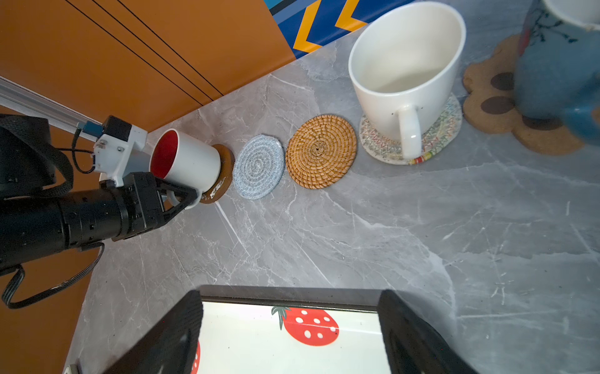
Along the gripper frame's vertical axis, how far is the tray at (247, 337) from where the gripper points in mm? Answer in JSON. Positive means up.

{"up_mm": -198}

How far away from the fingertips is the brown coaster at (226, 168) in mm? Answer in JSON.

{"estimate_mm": 312}

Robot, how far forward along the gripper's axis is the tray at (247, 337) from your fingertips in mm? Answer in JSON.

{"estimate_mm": 94}

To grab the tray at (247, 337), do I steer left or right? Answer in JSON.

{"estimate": "left"}

